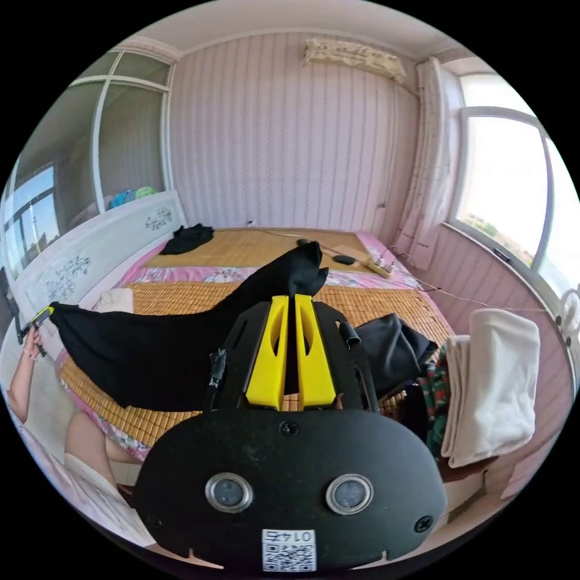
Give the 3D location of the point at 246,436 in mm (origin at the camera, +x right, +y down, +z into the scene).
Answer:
(-14, 44, 42)

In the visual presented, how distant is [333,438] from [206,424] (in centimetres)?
4.2

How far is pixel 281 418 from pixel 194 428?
3.0 centimetres

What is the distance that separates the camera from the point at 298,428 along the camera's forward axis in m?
0.045

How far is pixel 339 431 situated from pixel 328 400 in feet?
0.052

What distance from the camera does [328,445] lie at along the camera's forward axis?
0.129 ft

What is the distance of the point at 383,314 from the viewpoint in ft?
2.535

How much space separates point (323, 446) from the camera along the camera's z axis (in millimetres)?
39

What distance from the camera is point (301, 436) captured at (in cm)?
4.2

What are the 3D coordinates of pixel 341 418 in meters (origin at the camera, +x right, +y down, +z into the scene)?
(0.017, 0.040, 0.046)

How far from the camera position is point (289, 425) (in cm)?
4.7

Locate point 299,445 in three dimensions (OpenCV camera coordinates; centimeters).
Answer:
(0.3, 4.5, 4.0)

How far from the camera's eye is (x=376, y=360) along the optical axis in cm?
45.0

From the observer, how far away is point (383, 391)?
0.410 metres

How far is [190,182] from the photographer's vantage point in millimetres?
1356
